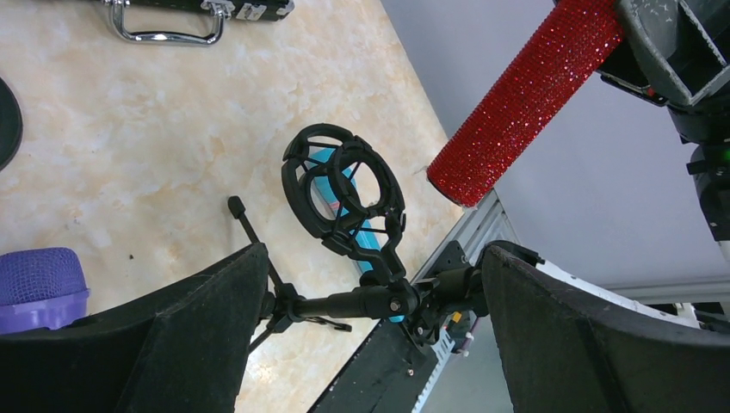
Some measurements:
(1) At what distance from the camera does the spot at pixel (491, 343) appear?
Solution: approx. 25.4in
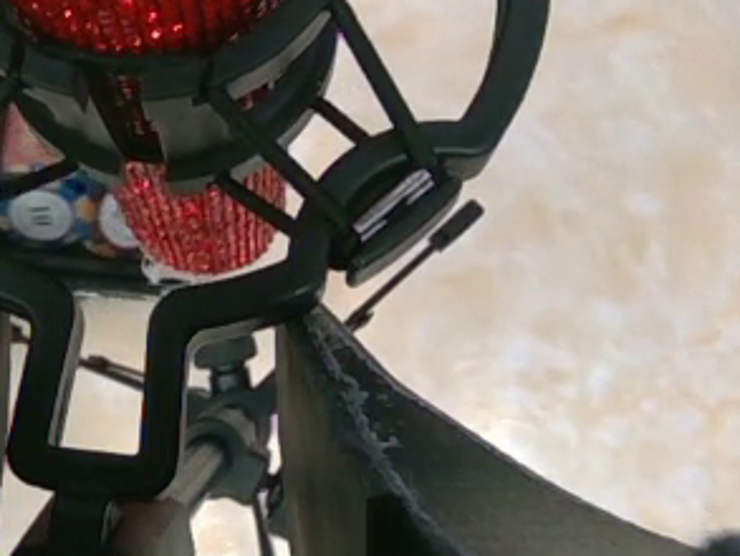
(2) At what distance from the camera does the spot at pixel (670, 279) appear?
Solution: approx. 20.0in
